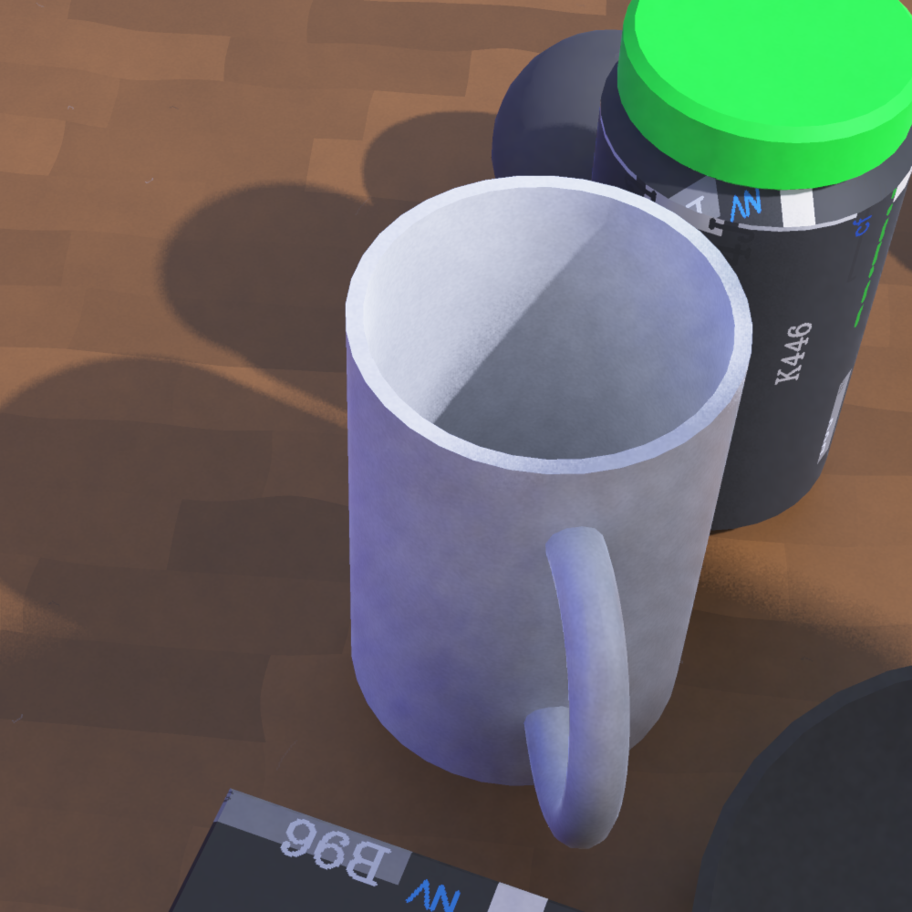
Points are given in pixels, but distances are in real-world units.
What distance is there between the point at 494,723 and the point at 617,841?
3.6cm

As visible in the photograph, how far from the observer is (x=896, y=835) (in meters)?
0.368

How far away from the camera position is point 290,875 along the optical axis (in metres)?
0.296

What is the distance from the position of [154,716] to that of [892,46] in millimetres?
195

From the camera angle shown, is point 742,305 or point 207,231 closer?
point 742,305

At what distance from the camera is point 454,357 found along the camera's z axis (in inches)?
14.74

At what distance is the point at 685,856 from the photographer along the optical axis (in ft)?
1.220

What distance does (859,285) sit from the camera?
1.205 ft

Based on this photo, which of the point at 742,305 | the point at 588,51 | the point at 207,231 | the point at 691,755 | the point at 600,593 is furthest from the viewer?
the point at 207,231

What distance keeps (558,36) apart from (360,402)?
0.239 meters

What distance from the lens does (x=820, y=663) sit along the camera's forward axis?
40.1 centimetres

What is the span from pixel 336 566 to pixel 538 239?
0.316 ft

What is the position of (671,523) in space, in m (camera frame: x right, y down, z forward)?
(0.037, 0.012, 0.325)

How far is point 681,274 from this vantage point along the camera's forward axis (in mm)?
344

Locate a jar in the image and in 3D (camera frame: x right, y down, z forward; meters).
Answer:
(772, 194), at (0.057, -0.047, 0.343)

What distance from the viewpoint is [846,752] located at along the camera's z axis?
36.6cm

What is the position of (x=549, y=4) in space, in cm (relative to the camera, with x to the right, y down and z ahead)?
(2.7, -12.8, 53.8)

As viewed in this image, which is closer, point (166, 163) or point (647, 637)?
point (647, 637)
